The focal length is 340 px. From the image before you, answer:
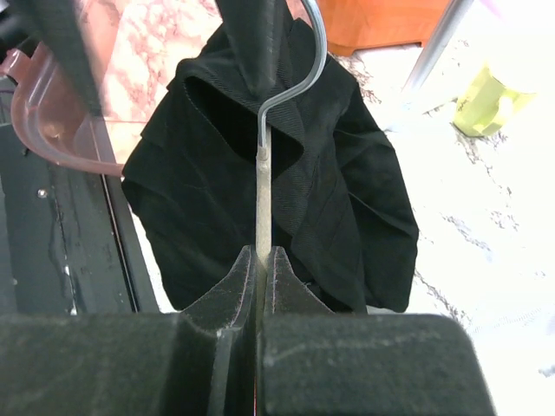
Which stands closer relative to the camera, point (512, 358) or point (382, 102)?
point (512, 358)

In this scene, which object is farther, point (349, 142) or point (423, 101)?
point (423, 101)

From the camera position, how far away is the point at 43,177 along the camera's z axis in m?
0.464

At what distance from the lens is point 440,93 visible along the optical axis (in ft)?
1.753

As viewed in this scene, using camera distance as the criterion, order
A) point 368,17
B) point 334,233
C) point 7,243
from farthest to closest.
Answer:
point 368,17
point 7,243
point 334,233

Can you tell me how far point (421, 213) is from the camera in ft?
1.536

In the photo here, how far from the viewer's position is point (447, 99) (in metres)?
0.532

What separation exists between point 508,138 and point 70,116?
648 millimetres

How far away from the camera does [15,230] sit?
43.2 cm

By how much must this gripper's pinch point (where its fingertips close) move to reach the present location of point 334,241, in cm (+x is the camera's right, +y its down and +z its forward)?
(6.2, 1.3, 20.0)

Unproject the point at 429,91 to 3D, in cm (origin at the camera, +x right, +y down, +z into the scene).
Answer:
(24.6, -19.4, 55.5)

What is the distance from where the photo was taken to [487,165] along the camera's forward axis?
1.653 feet

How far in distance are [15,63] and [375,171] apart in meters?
0.441

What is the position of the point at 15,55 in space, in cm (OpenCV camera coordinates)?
(-31.2, -18.2, 39.7)

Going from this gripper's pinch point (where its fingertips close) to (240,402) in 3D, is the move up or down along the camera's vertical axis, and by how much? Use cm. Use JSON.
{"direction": "down", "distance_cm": 2.1}

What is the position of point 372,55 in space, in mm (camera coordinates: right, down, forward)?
(160, -268, 585)

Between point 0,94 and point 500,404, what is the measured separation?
0.800 metres

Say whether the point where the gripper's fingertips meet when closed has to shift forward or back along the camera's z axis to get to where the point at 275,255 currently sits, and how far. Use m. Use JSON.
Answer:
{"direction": "back", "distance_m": 0.019}

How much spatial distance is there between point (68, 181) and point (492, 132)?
0.577 m

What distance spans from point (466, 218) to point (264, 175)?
1.346ft

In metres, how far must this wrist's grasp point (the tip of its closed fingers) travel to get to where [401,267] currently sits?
0.286

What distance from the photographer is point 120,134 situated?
1.633ft

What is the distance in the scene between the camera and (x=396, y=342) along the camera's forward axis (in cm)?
3.2

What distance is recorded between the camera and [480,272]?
17.23 inches

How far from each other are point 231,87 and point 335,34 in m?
0.458

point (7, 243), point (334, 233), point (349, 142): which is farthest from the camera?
point (7, 243)
